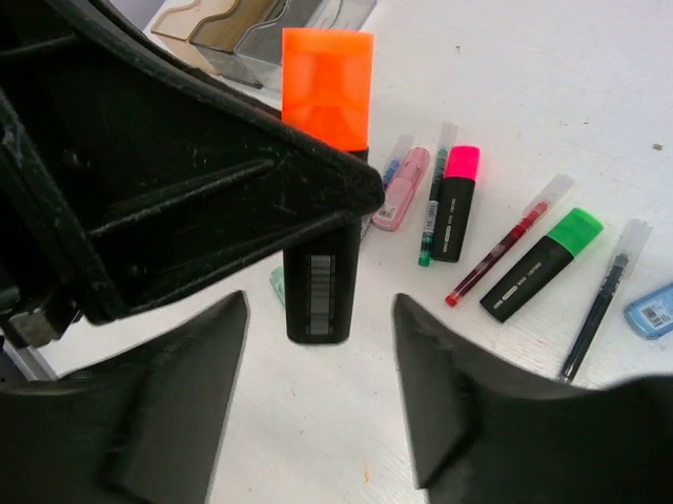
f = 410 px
(1) what depth is the point at (434, 278) at
(Unit: centimetres) No need to be exact.
Solution: 35 cm
(2) Is the point at (617, 269) more in the foreground than the point at (253, 195)? Return a boolean.
Solution: False
(3) How far into the scene is the point at (141, 170), counting from the camera (centimetres)? No need to be exact.
Solution: 10 cm
(4) Please tell me the depth of the point at (375, 436) as seen from the camera. (Unit: centimetres) No need to be exact.
Solution: 32 cm
(5) Taking depth into account, what's the distance between the point at (141, 170) and the point at (529, 95) (centimetres)? No need to be exact.
Solution: 38 cm
(6) Find the depth of the point at (539, 268). (Unit: centimetres) No need to be exact.
Solution: 31 cm
(7) Give me the depth of the point at (529, 95). (Unit: centimetres) No need to be exact.
Solution: 37 cm
(8) How far apart are the point at (253, 195) and the point at (434, 278) in real space, point to point (centimetres)? No need to be exact.
Solution: 26 cm
